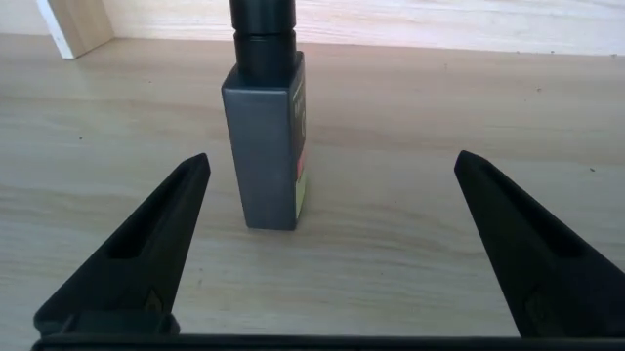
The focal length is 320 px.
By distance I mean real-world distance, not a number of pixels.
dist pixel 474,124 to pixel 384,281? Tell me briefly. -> That's roughly 21.2cm.
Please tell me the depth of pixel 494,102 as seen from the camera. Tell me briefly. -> I'd estimate 35.4cm.
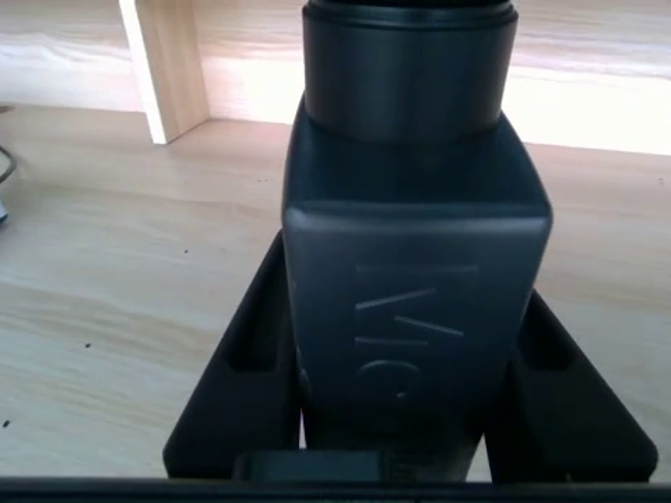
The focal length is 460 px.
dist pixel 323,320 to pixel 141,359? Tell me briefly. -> That's roughly 25.0cm.
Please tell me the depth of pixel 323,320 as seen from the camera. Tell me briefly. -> I'd estimate 7.0cm.
